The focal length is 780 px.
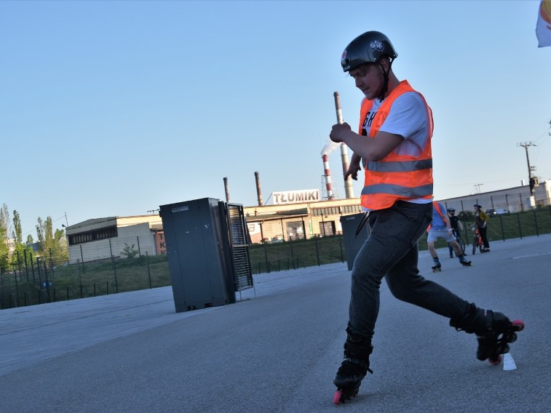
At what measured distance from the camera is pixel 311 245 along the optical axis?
59.2 m

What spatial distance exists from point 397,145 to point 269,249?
53.3 meters

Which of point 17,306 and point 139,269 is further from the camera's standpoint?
point 139,269

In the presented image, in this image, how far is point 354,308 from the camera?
4.09 metres

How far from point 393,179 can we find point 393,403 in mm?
1148

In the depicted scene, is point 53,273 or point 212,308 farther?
point 53,273

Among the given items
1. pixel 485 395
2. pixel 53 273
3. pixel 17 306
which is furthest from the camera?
pixel 53 273

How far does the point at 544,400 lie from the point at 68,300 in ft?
89.0

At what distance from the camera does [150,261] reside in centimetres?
5070

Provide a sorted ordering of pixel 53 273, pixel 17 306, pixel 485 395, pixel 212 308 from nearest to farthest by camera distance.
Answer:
pixel 485 395 < pixel 212 308 < pixel 17 306 < pixel 53 273

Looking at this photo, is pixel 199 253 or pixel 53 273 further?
pixel 53 273

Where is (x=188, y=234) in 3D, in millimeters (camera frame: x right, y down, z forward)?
(-1734, 561, 15672)

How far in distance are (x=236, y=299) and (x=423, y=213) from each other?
41.5 feet

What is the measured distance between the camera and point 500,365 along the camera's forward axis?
172 inches

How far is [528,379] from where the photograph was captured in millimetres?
3879

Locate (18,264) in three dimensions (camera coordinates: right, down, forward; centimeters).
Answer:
(-1156, 260, 3530)

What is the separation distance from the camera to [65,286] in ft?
121

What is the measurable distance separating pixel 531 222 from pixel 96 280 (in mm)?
34578

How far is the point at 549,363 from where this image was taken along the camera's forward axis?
166 inches

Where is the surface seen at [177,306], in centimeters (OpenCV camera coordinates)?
(-196, 200, 1564)

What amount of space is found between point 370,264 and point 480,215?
2181cm

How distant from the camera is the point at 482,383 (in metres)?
3.93

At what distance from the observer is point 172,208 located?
15871mm
